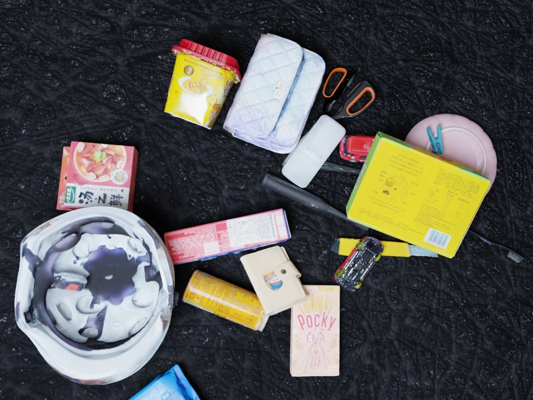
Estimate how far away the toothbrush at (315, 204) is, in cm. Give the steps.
Edges: (262, 180), (368, 229)
Real size parallel to the image plane: about 21.3 cm
Size in the image = sqrt((368 - 262)^2 + (229 - 180)^2) = 117 px
Focal length: about 510 px
Distance from the camera = focal length * real size / size in the image = 510 * 21.3 / 117 = 92.8 cm
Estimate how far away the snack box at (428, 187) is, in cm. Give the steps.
Edges: (359, 173), (472, 219)
Real size parallel to the image plane: about 21.7 cm
Size in the image = sqrt((472 - 359)^2 + (219 - 173)^2) = 122 px
Distance from the camera = focal length * real size / size in the image = 510 * 21.7 / 122 = 90.7 cm
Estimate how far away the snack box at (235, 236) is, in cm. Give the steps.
Edges: (167, 250), (288, 224)
Real size parallel to the image plane: about 21.3 cm
Size in the image = sqrt((288 - 167)^2 + (250 - 224)^2) = 124 px
Distance from the camera = focal length * real size / size in the image = 510 * 21.3 / 124 = 87.6 cm
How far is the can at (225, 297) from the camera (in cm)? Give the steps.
Edges: (187, 284), (268, 317)
Real size parallel to the image plane: about 14.9 cm
Size in the image = sqrt((268 - 187)^2 + (317 - 284)^2) = 87 px
Distance from the camera = focal length * real size / size in the image = 510 * 14.9 / 87 = 87.3 cm
